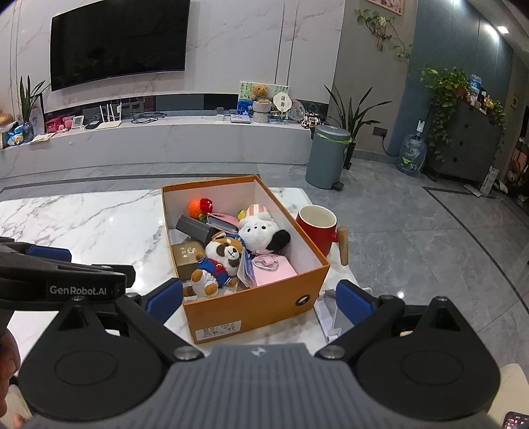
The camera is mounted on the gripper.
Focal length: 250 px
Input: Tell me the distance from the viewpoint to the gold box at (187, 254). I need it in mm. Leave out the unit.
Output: 432
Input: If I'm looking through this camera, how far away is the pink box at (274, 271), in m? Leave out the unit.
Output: 0.430
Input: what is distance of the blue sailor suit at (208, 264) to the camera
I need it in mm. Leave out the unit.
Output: 379
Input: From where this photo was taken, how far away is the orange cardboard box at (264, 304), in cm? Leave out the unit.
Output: 34.1
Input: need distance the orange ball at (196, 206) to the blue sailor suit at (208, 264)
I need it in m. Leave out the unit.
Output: 0.165
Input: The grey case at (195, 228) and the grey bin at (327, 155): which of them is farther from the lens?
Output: grey bin
